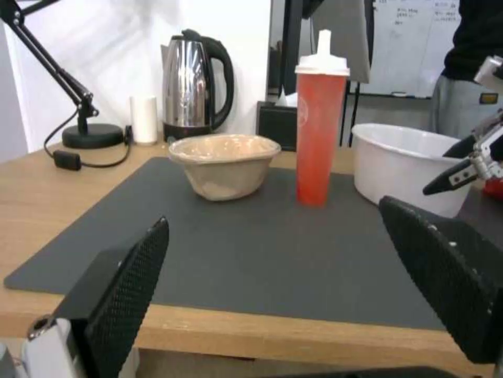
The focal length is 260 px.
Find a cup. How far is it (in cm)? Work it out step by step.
Position in the image: (322, 71)
Endpoints: (297, 118), (339, 118)
Span in pixels = 339 - 297 = 42 px
Real span ≈ 6.7 cm
Depth = focal length × real span / span in pixels = 260 × 6.7 / 42 = 41.5 cm
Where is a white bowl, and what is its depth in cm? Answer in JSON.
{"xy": [398, 159], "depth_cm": 42.1}
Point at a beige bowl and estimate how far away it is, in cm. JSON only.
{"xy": [226, 166], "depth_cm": 40.3}
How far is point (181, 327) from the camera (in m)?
0.227
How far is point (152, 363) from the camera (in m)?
1.121
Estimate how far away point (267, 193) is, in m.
0.491
